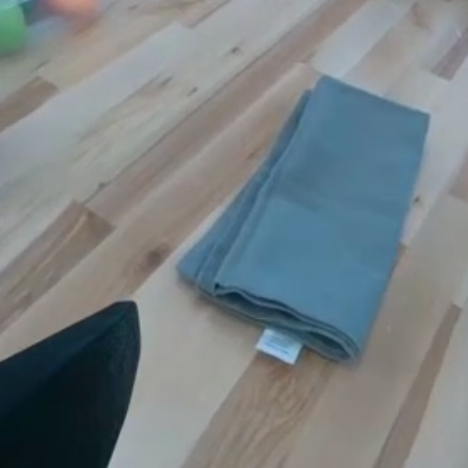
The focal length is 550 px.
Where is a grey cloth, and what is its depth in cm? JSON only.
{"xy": [291, 261], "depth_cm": 36.0}
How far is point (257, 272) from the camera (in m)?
0.344
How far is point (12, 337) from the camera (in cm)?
32.4
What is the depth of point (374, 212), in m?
0.408
